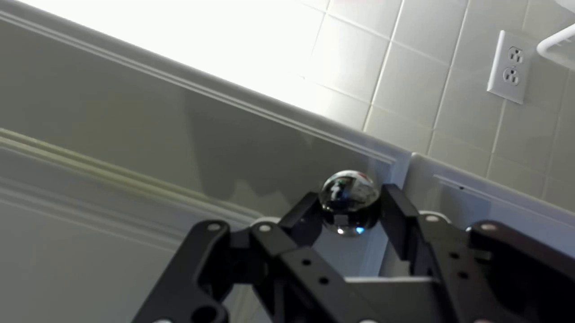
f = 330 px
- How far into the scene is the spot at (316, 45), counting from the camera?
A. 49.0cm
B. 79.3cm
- A. 49.0cm
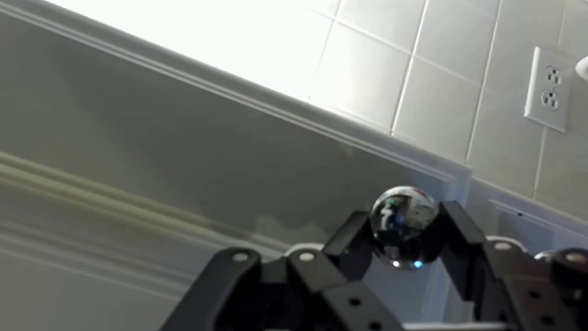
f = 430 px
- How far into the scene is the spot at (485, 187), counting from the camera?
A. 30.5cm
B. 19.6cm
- B. 19.6cm
